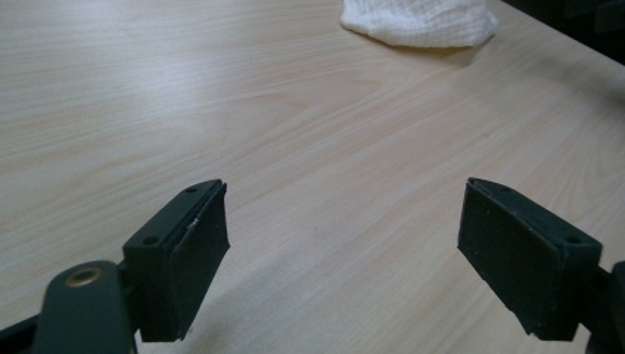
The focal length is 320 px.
**Question:** Okay, how far behind pixel (239, 84) does the cloth at (420, 22) sit?
a) 2.1 cm b) 21.9 cm c) 9.9 cm d) 4.5 cm
**Answer:** c

**Question:** how far away is pixel (299, 244) from the camera in this shot
a) 26.9 cm b) 15.9 cm c) 9.4 cm d) 5.6 cm
**Answer:** b

**Question:** Identify whichever of pixel (140, 89) and pixel (170, 164) lies farther from the camera.
a) pixel (170, 164) b) pixel (140, 89)
**Answer:** b

